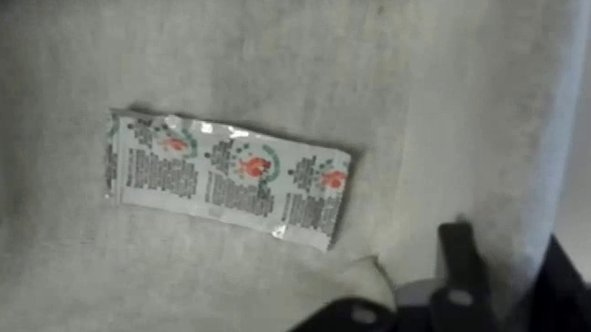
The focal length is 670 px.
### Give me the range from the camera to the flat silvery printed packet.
Relative to the camera, the flat silvery printed packet sits at a depth of 23.5 centimeters.

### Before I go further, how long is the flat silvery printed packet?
The actual length of the flat silvery printed packet is close to 8.4 centimeters.

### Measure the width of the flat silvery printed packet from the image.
To grasp the flat silvery printed packet, the gripper must open about 3.5 centimeters.

